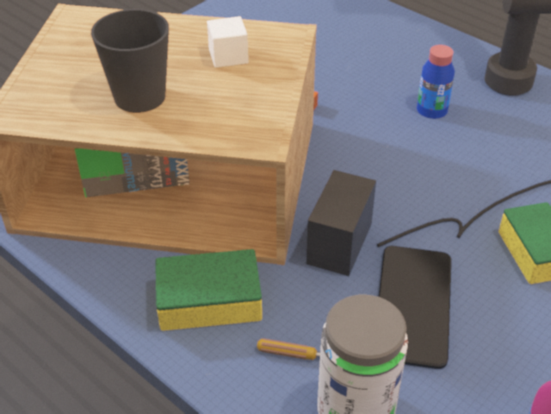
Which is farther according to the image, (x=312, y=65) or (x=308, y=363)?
(x=312, y=65)

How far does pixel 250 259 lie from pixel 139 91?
21.5 cm

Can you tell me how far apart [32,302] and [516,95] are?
1.42 m

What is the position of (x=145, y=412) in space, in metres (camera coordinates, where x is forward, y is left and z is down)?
(1.880, 0.300, 0.472)

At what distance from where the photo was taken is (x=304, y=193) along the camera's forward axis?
1.02 metres

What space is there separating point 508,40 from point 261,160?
0.48 m

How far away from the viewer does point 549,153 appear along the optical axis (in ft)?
3.53

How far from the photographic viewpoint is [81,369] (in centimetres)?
196.6

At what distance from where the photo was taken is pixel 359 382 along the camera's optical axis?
2.302 feet

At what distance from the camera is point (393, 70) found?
1214 millimetres

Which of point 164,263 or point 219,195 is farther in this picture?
point 219,195

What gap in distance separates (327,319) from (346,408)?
8.8 cm

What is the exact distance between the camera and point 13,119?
881mm

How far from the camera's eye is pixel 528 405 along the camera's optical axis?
31.58 inches

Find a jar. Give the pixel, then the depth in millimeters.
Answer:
(362, 357), 682 millimeters

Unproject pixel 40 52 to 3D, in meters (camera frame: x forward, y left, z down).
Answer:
(0.974, 0.279, -0.184)

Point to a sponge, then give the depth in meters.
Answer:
(529, 239), 0.911 meters

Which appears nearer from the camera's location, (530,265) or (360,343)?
(360,343)

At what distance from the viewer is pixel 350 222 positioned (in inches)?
34.76
